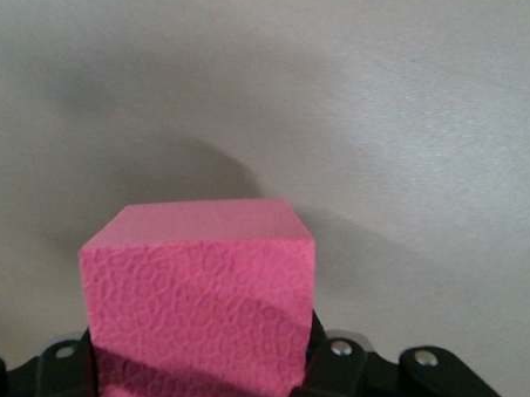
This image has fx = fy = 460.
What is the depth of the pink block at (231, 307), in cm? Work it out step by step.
Real size ≈ 5.7 cm
Opposite edges: (87, 307), (311, 307)
Size in pixels = 311 - 87 = 224 px
Depth = focal length × real size / size in pixels = 460 × 5.7 / 224 = 11.7 cm
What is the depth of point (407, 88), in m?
0.20
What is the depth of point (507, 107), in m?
0.19
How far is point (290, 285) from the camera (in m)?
0.12
